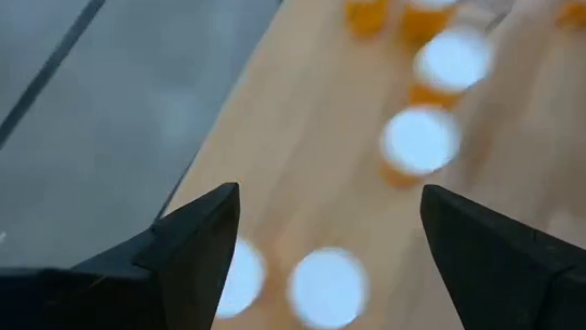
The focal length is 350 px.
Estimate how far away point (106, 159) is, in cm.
109.1
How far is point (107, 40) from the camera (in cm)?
121.7
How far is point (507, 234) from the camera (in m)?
0.072
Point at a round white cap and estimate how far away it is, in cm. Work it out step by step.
Position in the image: (329, 282)
Endpoints: (289, 288), (367, 288)
Size in the image = 367 - 289 = 78 px
Physical size: about 4.8 cm
Distance from the camera = focal length * physical size / size in the image = 350 * 4.8 / 78 = 21.5 cm
